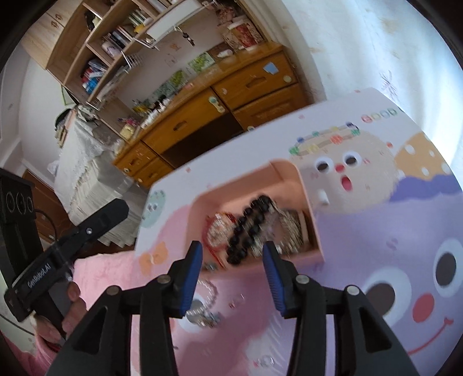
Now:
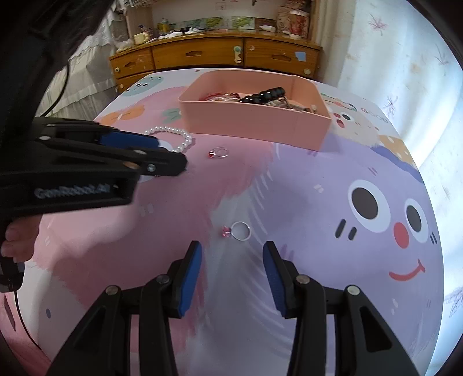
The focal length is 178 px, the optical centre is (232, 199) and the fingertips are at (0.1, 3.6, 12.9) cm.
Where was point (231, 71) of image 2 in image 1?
[212, 190]
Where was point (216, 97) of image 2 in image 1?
[215, 223]
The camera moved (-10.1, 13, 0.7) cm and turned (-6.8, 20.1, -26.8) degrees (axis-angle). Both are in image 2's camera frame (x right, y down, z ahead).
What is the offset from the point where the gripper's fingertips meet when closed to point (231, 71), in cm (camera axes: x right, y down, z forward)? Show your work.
Match in image 1: (212, 190)
Lens distortion: large, but it has little effect on this depth
Without the rotation = (212, 190) rotated by (6.8, -20.1, 26.8) degrees = (157, 142)
Parallax in x = 157 - 231 = -74 px
Pixels from centre = 157 - 232 = -75 px
Depth = (focal length · move right - pixels from centre · move ahead) / parallax = (178 · (-10.1) - (-75) · 0.7) / (-74) = (-1797.8 - (-52.5)) / (-74) = -1745.3 / (-74) = 23.6 cm
Right of the camera ≈ -0.1 cm
Down from the camera ≈ -20.9 cm
From the fingertips = (right, down, depth) - fingertips = (-0.1, -20.9, 23.6) - (0.1, 3.6, 12.9) = (-0.2, -24.5, 10.7) cm
Between the fingers? no
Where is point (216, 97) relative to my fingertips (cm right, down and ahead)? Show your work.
Match in image 1: (215, 223)
Lens distortion: too large to triangulate
Depth ≈ 24.5 cm
Right of the camera ≈ -2.4 cm
Down from the camera ≈ -15.9 cm
From the fingertips = (right, down, depth) - fingertips = (-2.4, -15.9, 24.5) - (0.1, 3.6, 12.9) = (-2.5, -19.5, 11.6) cm
Between the fingers? no
